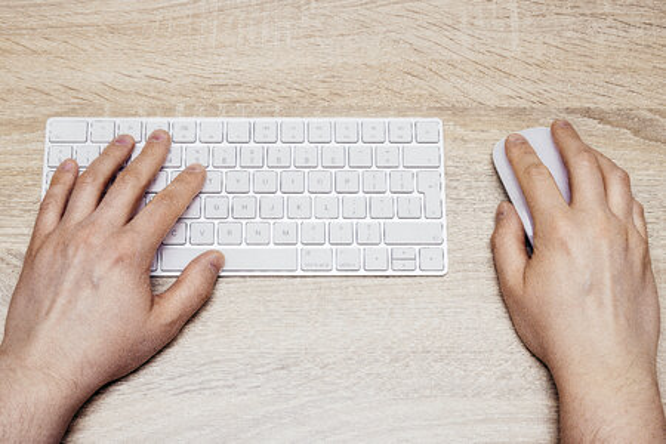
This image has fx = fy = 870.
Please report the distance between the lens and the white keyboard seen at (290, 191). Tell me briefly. From the lens, the white keyboard seen at (290, 191) is about 61.0 centimetres away.
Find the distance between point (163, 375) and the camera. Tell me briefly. Point (163, 375) sits 59.0 centimetres from the camera.
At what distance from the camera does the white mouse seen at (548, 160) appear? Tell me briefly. The white mouse seen at (548, 160) appears at a camera distance of 61.3 centimetres.
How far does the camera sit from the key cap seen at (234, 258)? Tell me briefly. The range from the camera to the key cap seen at (234, 258) is 60.2 centimetres.
